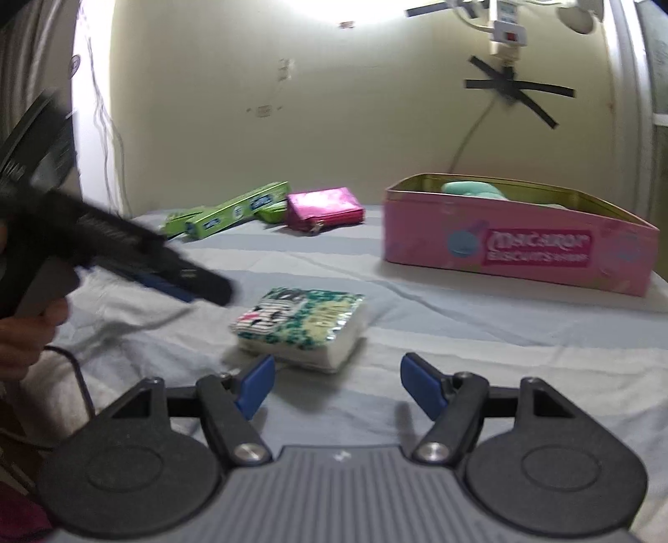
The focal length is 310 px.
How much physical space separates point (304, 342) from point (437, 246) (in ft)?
0.571

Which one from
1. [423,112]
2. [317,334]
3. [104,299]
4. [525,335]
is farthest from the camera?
[423,112]

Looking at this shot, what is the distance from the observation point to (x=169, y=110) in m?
0.604

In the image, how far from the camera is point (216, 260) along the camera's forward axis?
13.48 inches

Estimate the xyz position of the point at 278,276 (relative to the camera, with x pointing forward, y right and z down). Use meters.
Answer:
(0.293, -0.059, -0.013)

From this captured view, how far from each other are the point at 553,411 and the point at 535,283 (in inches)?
8.58

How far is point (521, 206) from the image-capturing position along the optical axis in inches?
8.93

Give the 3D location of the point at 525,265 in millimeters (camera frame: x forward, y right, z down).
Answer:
(248, 168, -22)

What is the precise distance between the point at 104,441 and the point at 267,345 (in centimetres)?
11.7

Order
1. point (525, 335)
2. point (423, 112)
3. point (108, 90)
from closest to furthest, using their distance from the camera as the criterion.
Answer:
point (525, 335), point (423, 112), point (108, 90)

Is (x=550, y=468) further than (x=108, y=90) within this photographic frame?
No

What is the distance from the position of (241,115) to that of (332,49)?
0.795ft

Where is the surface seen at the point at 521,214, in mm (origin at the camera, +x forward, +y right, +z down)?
(230, 155, -65)

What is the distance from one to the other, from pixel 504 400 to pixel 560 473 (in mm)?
42

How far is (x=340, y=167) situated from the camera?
58.4 cm

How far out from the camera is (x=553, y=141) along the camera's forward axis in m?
0.439

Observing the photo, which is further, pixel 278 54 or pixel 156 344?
pixel 278 54

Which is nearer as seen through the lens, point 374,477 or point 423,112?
point 374,477

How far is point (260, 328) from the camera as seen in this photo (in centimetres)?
16.7

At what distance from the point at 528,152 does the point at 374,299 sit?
47.5 cm

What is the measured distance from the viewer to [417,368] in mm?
116

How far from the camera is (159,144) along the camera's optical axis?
654 millimetres

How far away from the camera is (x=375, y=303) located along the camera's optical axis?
23.7cm
